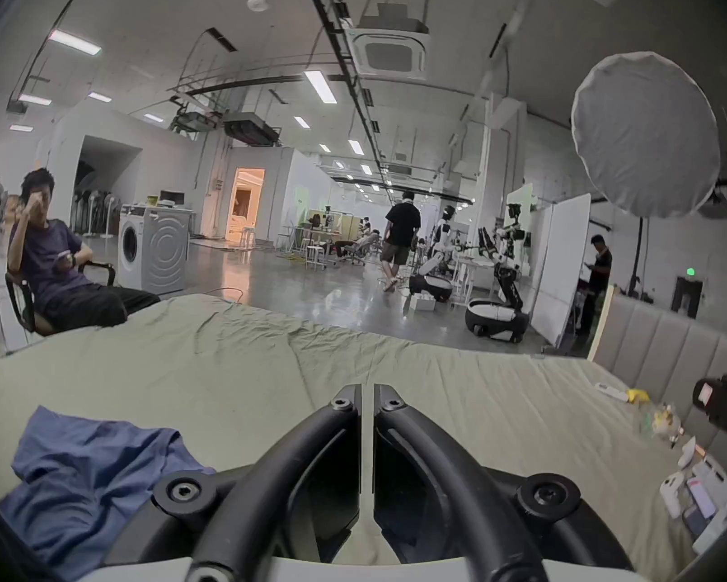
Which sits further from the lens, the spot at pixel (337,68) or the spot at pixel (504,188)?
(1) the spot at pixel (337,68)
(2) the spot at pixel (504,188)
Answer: (2)
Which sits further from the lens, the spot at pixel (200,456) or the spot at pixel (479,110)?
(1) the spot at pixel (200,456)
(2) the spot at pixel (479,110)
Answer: (2)
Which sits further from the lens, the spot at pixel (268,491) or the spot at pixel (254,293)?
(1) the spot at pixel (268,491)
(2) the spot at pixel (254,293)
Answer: (2)
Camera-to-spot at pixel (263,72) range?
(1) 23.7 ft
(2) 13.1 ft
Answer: (2)
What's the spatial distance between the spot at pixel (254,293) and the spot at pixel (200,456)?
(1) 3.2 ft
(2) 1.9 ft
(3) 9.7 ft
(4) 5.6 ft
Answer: (3)
